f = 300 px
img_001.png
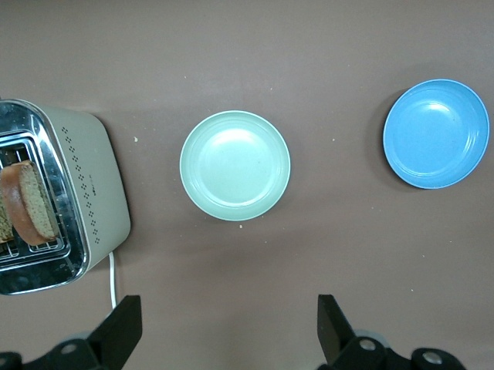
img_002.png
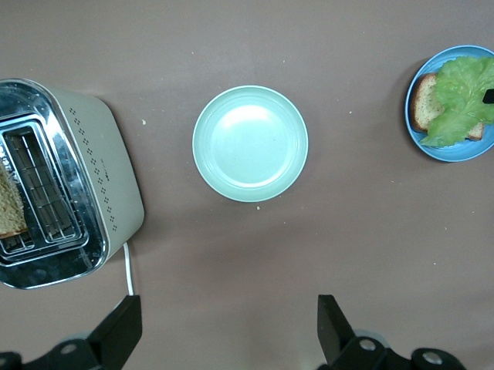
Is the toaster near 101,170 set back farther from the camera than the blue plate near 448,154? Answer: no
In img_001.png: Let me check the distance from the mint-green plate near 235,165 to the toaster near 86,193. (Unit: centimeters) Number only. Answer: 25.2
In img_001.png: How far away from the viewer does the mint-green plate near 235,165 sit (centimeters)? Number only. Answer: 55.5
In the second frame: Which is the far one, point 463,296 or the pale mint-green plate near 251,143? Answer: point 463,296
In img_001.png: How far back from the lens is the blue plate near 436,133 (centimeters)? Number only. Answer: 55.0
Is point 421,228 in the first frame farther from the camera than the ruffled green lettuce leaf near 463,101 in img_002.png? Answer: yes
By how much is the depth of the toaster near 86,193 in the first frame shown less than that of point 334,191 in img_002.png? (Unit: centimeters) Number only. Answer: 14.6
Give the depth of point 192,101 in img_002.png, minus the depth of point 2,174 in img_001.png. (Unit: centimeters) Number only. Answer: 17.8
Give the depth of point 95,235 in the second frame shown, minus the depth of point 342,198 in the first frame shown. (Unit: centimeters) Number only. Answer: -20.5
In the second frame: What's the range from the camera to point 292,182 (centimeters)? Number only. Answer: 53.0
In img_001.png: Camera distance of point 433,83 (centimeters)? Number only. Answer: 52.6
